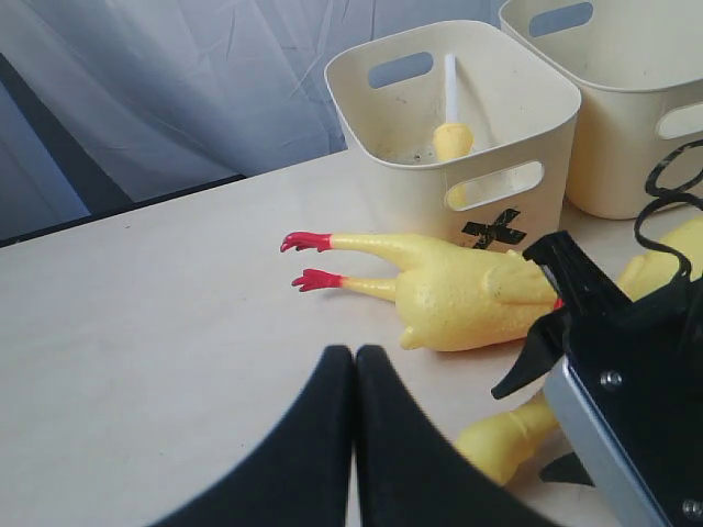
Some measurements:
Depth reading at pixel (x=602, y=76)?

656 millimeters

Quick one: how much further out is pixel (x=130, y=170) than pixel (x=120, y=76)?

171 millimeters

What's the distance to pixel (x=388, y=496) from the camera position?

65 millimeters

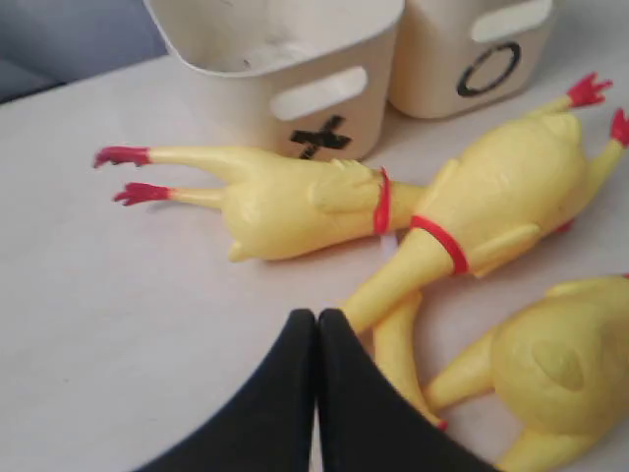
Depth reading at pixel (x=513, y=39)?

425 millimeters

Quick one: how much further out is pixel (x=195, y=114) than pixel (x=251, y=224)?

174 millimeters

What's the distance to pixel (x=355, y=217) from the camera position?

358 millimeters

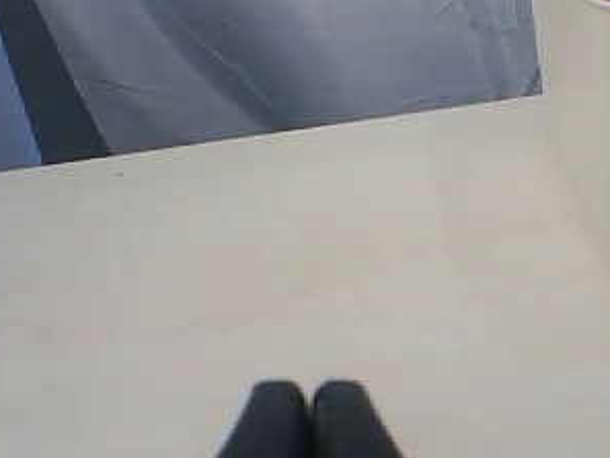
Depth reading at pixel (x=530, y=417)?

412 millimeters

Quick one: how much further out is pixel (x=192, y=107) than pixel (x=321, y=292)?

484 millimeters

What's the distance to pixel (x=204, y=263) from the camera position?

562 millimeters

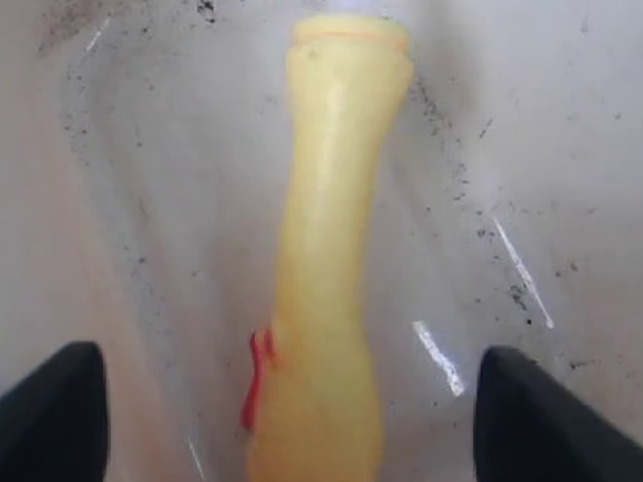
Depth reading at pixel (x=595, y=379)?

275 millimeters

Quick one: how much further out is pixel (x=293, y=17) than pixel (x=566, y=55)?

79 millimeters

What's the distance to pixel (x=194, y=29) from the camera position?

303 millimeters

